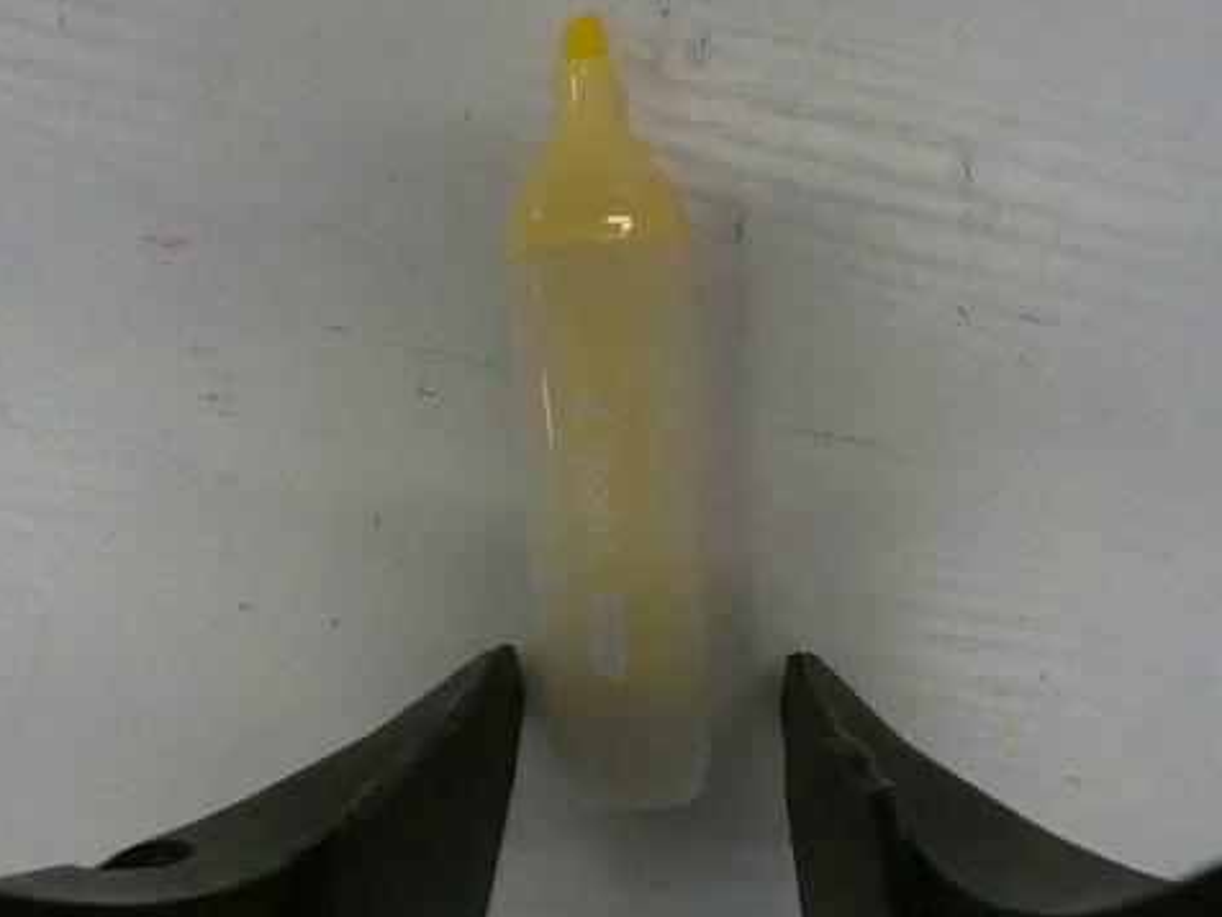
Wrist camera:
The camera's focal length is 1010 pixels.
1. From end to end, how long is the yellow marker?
approximately 4.1 inches
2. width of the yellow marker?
approximately 0.9 inches
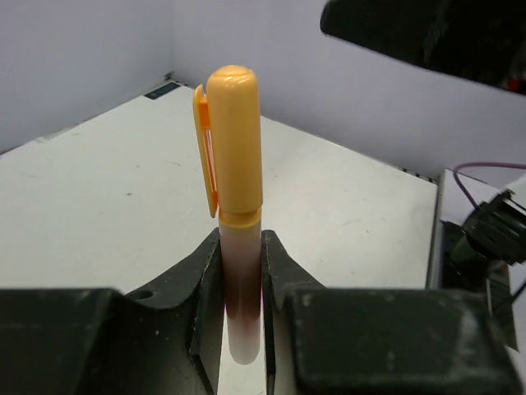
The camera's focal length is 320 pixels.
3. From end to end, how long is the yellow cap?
approximately 1.8 inches
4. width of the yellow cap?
approximately 0.7 inches
